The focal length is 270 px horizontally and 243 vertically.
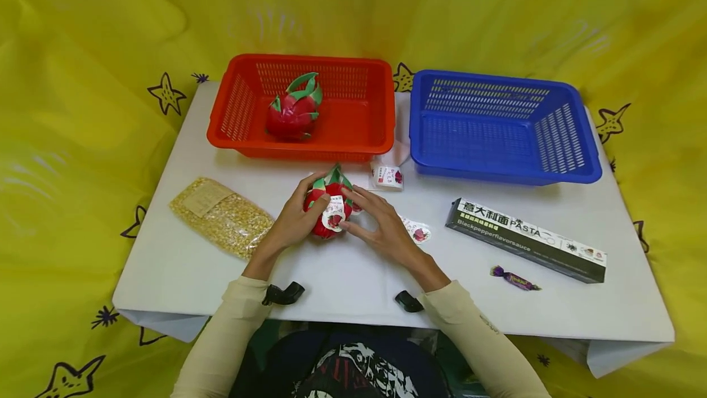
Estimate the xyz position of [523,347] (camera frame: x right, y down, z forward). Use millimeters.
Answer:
(498, 484, 785)

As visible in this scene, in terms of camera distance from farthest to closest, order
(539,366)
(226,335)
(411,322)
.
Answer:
(539,366) → (411,322) → (226,335)

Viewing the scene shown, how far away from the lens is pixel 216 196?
1.687 ft

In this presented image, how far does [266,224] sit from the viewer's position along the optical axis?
1.652 ft

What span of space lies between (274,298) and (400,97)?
1.895 feet

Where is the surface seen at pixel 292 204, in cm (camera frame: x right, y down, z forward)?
(-10.4, 1.0, 44.9)

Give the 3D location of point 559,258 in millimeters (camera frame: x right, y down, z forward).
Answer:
(374, 119, 488)

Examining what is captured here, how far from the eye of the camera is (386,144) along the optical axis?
502 millimetres

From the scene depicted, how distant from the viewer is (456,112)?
2.151ft

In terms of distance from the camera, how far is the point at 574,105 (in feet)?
1.80

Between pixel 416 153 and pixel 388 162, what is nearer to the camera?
pixel 416 153

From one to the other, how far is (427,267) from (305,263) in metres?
0.22

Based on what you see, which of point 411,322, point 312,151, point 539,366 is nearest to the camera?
point 411,322

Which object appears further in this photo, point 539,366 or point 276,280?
point 539,366

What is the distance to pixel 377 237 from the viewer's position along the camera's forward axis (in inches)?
17.57

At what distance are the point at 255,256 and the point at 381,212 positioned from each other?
0.703ft

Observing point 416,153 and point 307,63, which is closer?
point 416,153

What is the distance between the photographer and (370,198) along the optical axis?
485 millimetres

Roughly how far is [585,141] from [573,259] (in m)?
0.25

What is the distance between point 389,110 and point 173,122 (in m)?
0.50

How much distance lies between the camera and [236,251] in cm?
48.0

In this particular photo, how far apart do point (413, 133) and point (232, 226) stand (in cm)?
39.4

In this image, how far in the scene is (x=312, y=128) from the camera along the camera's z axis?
59.9 centimetres
